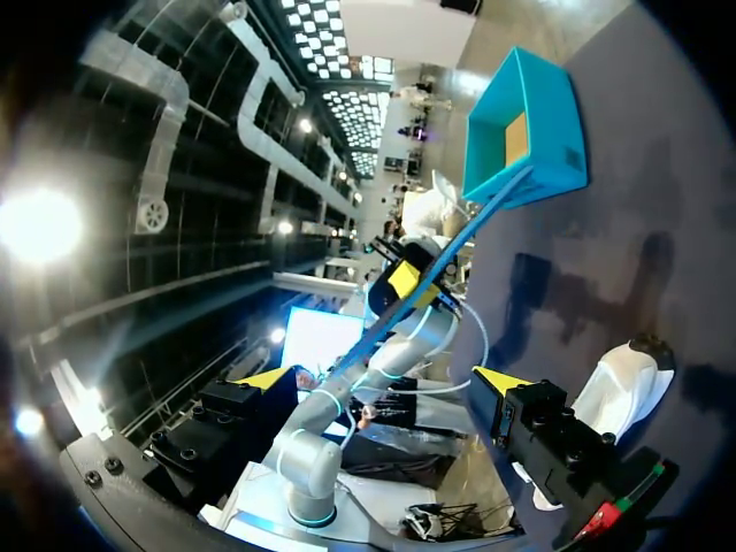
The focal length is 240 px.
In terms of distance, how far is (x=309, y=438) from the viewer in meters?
0.381

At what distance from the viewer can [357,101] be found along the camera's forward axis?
5.989 meters

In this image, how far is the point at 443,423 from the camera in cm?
135.4

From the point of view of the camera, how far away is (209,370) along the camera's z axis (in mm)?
4345

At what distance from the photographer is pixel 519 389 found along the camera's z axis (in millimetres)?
76

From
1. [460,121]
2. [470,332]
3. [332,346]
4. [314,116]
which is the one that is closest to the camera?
[470,332]

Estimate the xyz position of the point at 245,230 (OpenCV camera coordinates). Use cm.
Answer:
(-355.0, -133.8, 537.1)

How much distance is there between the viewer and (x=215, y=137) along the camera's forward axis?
138.97 inches

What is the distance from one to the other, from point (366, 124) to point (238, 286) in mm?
6270

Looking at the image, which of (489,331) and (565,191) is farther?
(489,331)

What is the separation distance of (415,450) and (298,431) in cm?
232.2

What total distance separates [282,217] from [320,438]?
7.047 meters

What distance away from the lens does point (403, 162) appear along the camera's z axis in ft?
22.787

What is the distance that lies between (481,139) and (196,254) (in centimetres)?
549.8

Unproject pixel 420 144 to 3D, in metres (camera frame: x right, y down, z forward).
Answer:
(1.128, -4.357, 6.678)

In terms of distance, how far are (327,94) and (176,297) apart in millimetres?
7097

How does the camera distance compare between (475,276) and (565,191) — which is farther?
(475,276)

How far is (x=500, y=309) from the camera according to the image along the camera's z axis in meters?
0.617

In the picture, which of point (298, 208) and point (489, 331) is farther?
point (298, 208)

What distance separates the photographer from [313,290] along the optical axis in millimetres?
6551

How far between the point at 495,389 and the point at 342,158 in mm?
8901

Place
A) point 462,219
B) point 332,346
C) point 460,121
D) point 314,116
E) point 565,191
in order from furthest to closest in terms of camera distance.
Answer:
point 314,116 → point 460,121 → point 462,219 → point 332,346 → point 565,191

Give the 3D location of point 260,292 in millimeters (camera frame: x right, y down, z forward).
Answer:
(-3392, 267, 6025)
